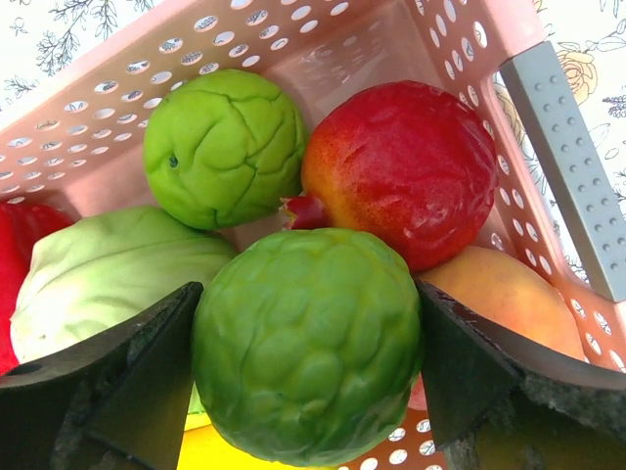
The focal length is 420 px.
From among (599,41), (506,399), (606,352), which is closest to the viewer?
(506,399)

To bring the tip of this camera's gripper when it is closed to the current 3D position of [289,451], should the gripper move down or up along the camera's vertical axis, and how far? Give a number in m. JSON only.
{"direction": "down", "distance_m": 0.032}

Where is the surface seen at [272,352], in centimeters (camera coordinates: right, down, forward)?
(-1.0, 2.7, 9.9)

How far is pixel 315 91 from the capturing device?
211 mm

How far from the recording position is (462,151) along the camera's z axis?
5.60 inches

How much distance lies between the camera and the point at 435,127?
14.2 centimetres

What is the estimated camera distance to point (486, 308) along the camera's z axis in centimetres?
14.5

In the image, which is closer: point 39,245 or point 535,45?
point 535,45

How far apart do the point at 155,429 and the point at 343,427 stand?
0.046 m

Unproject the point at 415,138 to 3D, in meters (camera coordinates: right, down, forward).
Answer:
(0.034, -0.032, 0.141)

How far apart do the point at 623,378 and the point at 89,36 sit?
0.876ft

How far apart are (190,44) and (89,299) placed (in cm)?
9.7

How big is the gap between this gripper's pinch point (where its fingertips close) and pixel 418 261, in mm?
41

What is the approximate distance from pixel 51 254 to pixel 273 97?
0.101 meters

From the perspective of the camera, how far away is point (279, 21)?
0.166 metres

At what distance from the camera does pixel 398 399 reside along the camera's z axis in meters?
0.110

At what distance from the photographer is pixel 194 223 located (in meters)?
0.168

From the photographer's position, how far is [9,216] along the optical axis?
201 mm

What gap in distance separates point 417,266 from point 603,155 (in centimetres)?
11.5

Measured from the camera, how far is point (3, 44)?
23.6 centimetres

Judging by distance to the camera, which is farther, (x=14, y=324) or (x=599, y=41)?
(x=599, y=41)

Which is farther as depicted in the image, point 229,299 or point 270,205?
point 270,205

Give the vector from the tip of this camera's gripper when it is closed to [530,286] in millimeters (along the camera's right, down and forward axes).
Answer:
(81, -1, 4)

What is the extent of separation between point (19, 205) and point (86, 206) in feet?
0.110

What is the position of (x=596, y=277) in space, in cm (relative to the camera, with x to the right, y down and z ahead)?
(8.8, 1.3, 13.1)

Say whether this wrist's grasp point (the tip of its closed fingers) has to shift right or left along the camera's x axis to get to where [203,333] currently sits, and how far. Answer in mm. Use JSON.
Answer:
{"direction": "left", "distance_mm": 27}

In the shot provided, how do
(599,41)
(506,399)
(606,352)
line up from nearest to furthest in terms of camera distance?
(506,399)
(606,352)
(599,41)
